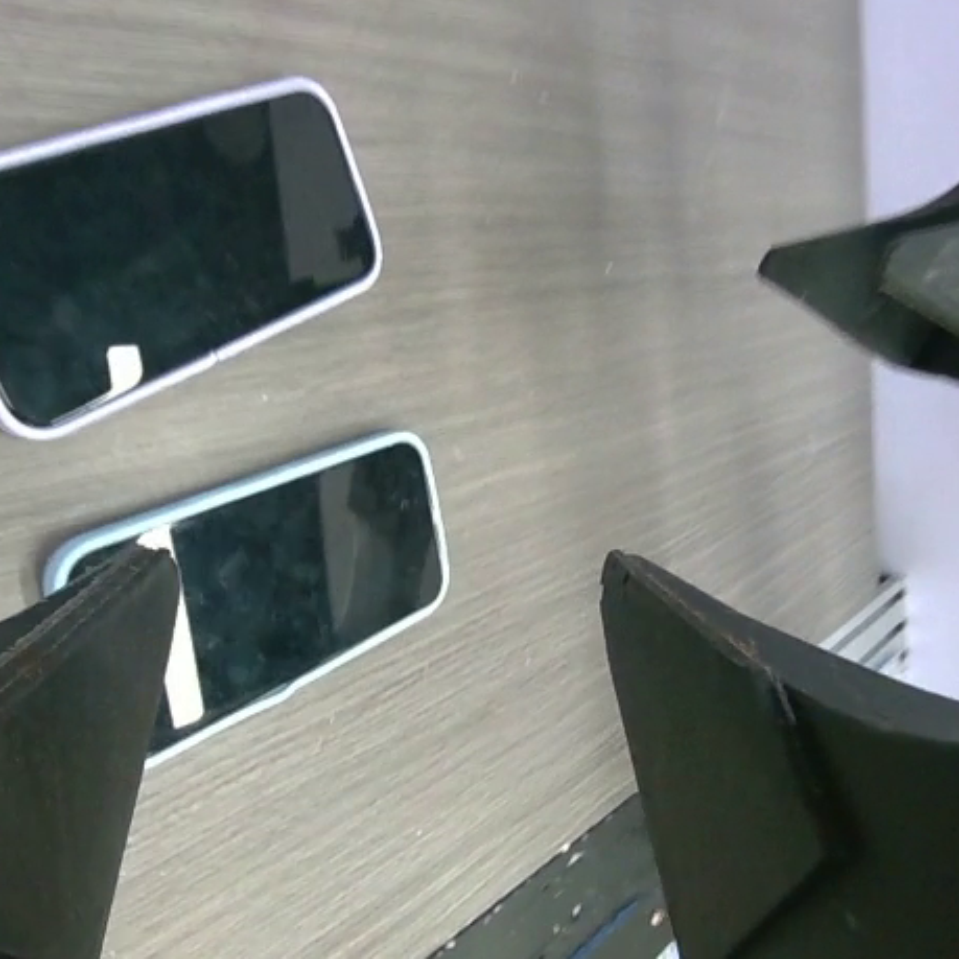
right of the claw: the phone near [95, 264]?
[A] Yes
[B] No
[B]
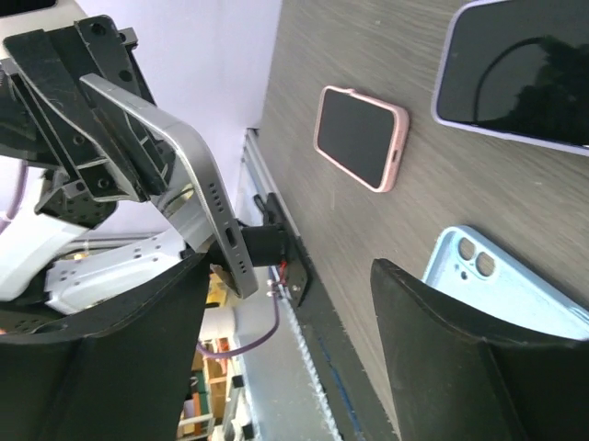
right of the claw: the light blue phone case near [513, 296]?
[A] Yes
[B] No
[A]
